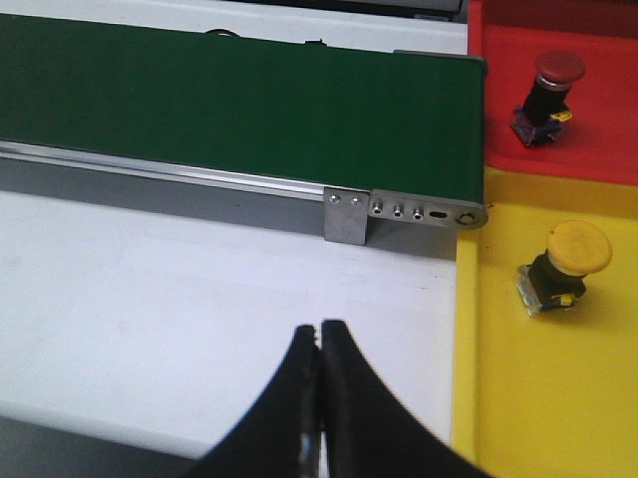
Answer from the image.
Turn this picture through a full turn: is the yellow button near column 579, row 249 then on the left or right of it?
1) left 2) right
2
To drag the yellow button near column 579, row 249 away from the centre of the photo, which way should it be pulled, left or right?
1) left 2) right
2
If every pixel's x were replaced by width minus x, which side would the yellow tray near column 545, row 383 land on, left or right?
1) left 2) right
1
